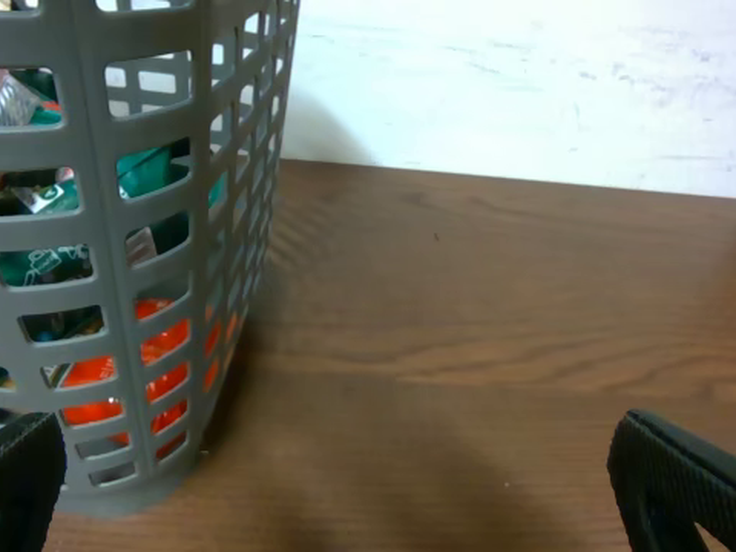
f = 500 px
Operator: The point at (201, 465) is it farther from camera than the point at (200, 253)?
Robot: Yes
Operator: What's the camera's distance to the point at (381, 494) (centimeters)? Leave out the unit.
Robot: 26.5
Operator: How far back from the lens is the point at (287, 292) (centimeters)? Leave out the unit.
Robot: 39.6
Operator: closer one? the point at (331, 233) / the point at (63, 341)
Robot: point at (63, 341)
Operator: How distant is the point at (200, 253) from the point at (667, 226) (centimeters)? Leave out the unit.
Robot: 56.8
Operator: Give the depth of the point at (667, 226) relative to the camera. I need it in centimeters. Leave out the unit.
Robot: 57.3
